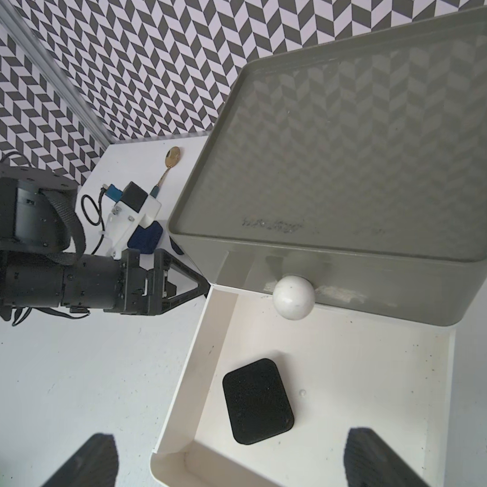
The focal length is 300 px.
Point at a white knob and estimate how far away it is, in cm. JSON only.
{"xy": [292, 293], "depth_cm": 19.3}
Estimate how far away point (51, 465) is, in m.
0.417
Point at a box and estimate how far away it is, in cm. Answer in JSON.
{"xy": [370, 366], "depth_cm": 26.3}
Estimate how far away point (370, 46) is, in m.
0.226
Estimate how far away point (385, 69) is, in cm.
21.8
